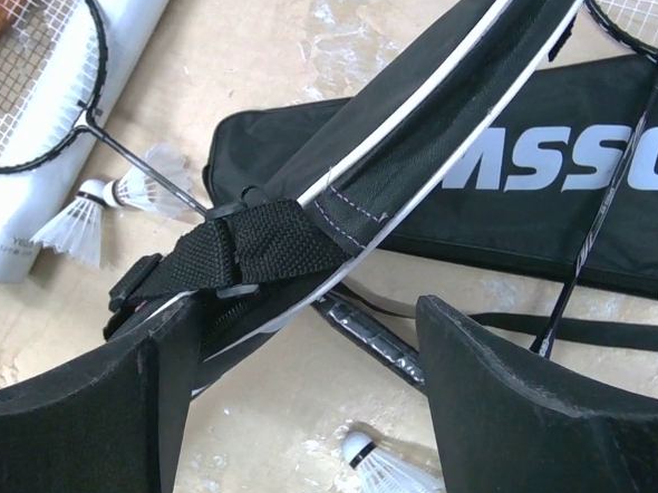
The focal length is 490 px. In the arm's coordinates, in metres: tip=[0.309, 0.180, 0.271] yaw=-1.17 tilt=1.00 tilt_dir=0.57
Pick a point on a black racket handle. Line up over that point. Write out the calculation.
Black racket handle: at (625, 162)
Going straight down, the gripper lands at: (308, 303)
Error right in the picture ≈ 0.169 m
Error up in the picture ≈ 0.097 m
Picture right, in the arm's axes = (cos(yaw), sin(yaw)) = (cos(-1.17), sin(-1.17)) = (0.390, -0.921)
Picture up, in the arm's axes = (-sin(yaw), cos(yaw)) = (0.921, 0.390)
Move = error right × picture right + error up × picture up = 0.169 × (0.390, -0.921) + 0.097 × (0.921, 0.390) = (0.155, -0.118) m
New position = tip + move = (0.309, 0.180) + (0.155, -0.118) = (0.464, 0.062) m
Length of the move = √(0.155² + (-0.118)²) = 0.195 m
Already lined up (within 0.02 m)? 0.195 ≥ 0.02, so no
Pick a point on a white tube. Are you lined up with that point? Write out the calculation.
White tube: at (20, 201)
Going straight down, the gripper lands at: (308, 303)
Error right in the picture ≈ -0.322 m
Error up in the picture ≈ 0.089 m
Picture right, in the arm's axes = (cos(yaw), sin(yaw)) = (cos(-1.17), sin(-1.17)) = (0.390, -0.921)
Picture up, in the arm's axes = (-sin(yaw), cos(yaw)) = (0.921, 0.390)
Move = error right × picture right + error up × picture up = -0.322 × (0.390, -0.921) + 0.089 × (0.921, 0.390) = (-0.044, 0.331) m
New position = tip + move = (0.309, 0.180) + (-0.044, 0.331) = (0.265, 0.511) m
Length of the move = √((-0.044)² + 0.331²) = 0.334 m
Lined up (within 0.02 m)? 0.334 ≥ 0.02, so no
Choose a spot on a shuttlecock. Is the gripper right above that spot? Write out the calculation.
Shuttlecock: at (69, 234)
Going straight down, the gripper lands at: (308, 303)
Error right in the picture ≈ -0.278 m
Error up in the picture ≈ 0.058 m
Picture right, in the arm's axes = (cos(yaw), sin(yaw)) = (cos(-1.17), sin(-1.17)) = (0.390, -0.921)
Picture up, in the arm's axes = (-sin(yaw), cos(yaw)) = (0.921, 0.390)
Move = error right × picture right + error up × picture up = -0.278 × (0.390, -0.921) + 0.058 × (0.921, 0.390) = (-0.055, 0.279) m
New position = tip + move = (0.309, 0.180) + (-0.055, 0.279) = (0.254, 0.459) m
Length of the move = √((-0.055)² + 0.279²) = 0.284 m
Lined up (within 0.02 m)? 0.284 ≥ 0.02, so no
